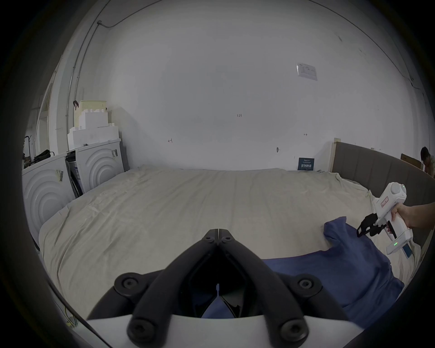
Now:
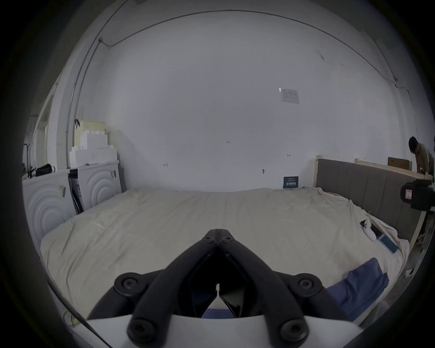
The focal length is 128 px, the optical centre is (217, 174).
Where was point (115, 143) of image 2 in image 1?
[117, 121]
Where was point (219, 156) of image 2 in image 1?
[229, 131]
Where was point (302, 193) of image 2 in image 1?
[318, 177]
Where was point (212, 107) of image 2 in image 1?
[222, 78]
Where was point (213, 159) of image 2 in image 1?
[222, 134]
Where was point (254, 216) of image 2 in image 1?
[268, 199]
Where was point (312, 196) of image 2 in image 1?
[330, 182]
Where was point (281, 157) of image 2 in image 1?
[296, 136]
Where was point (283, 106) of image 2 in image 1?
[300, 81]
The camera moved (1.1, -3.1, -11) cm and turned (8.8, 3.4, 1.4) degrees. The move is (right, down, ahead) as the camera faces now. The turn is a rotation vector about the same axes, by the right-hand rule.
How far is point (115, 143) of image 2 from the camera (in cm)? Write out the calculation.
In image 1: (117, 121)
Lens distortion: too large to triangulate
Estimated depth ≈ 126.9 cm
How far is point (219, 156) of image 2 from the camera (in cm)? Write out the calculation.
In image 1: (229, 131)
Lens distortion: small
Without the rotation = (229, 131) rotated by (-8.8, -3.4, -1.4) degrees = (220, 152)
Disparity in y = 152 - 156 = -4 px, too small to triangulate
Estimated depth ≈ 119.8 cm
